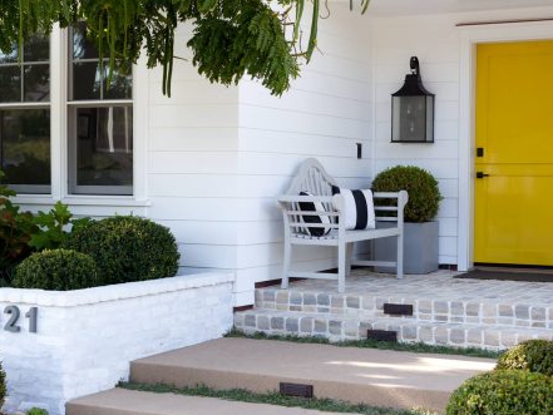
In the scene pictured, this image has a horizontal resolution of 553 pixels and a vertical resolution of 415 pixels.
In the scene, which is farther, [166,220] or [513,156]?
[513,156]

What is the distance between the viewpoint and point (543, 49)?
9040 millimetres

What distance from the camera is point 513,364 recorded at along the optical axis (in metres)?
4.75

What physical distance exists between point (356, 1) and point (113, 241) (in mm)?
3075

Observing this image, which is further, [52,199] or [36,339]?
[52,199]

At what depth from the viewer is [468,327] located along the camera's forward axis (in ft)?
22.4

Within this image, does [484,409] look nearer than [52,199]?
Yes

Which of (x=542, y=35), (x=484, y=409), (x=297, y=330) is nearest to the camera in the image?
(x=484, y=409)

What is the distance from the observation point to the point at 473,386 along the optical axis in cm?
431

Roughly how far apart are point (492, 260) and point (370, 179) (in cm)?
135

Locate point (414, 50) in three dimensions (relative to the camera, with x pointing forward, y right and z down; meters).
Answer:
(9.33, 1.27, -1.45)

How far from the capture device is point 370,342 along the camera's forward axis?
6943 mm

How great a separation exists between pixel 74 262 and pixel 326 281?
2483mm

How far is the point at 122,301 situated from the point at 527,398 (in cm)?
303

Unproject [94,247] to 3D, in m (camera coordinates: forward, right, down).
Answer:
(6.97, -1.25, 0.28)

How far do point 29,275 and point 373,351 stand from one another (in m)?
2.28

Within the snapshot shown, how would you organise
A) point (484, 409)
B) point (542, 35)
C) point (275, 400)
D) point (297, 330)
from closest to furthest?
point (484, 409) < point (275, 400) < point (297, 330) < point (542, 35)

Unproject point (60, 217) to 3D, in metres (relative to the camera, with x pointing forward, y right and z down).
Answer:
(7.54, -1.60, 0.07)

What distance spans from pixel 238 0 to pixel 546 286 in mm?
3613

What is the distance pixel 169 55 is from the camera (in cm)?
665

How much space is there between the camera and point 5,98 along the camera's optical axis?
27.7 feet

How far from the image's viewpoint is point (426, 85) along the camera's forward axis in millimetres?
9289

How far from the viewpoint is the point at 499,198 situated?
930cm
